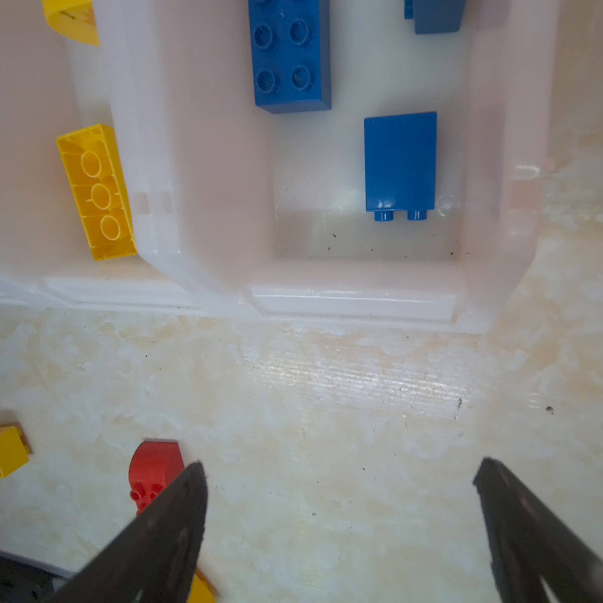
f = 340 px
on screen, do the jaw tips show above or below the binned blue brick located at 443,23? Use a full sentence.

In the picture, the jaw tips are below the binned blue brick located at 443,23.

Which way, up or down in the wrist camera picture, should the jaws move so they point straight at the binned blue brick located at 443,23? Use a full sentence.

To line up on the binned blue brick located at 443,23, the camera view shows the gripper should go up.

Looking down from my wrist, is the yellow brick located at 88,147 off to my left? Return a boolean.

True

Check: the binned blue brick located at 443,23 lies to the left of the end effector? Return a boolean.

False

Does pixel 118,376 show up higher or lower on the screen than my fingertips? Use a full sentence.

Pixel 118,376 is higher in the picture.

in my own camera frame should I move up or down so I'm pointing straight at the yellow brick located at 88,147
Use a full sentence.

For the jaws to point directly at the yellow brick located at 88,147, the camera frame direction is up.

